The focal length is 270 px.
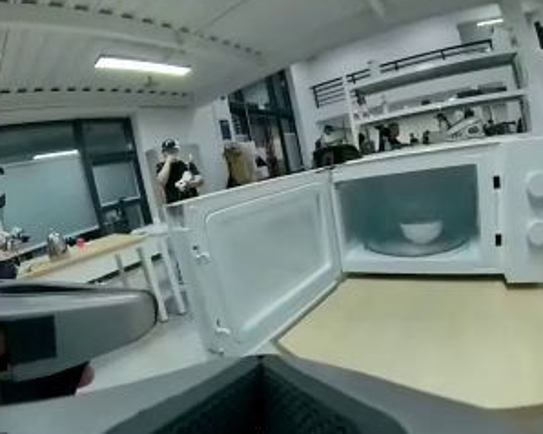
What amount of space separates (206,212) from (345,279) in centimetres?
37.6

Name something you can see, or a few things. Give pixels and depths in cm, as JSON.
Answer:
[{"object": "bowl", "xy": [421, 230], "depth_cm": 57.2}]

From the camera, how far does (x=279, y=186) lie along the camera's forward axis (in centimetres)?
46.3

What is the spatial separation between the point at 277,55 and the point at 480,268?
4.265 meters

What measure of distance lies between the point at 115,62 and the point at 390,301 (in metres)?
3.113

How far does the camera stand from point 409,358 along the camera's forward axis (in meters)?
0.318

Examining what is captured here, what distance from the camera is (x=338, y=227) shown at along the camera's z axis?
1.948 ft

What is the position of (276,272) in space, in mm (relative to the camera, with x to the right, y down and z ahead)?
(8, 92, 453)

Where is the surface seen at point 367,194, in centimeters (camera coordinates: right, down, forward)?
(27.6, -6.5, 77.7)

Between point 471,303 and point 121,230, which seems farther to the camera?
point 121,230

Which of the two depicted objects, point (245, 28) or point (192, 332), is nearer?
point (192, 332)

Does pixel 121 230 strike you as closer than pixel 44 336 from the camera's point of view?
No

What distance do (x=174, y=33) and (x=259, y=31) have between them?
1.143 m

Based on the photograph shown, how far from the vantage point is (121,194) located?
14.181ft

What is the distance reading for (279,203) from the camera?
0.463 metres

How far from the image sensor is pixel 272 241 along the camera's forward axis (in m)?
0.449

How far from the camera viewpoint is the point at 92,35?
90.22 inches

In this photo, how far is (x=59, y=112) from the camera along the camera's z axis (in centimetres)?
324.9
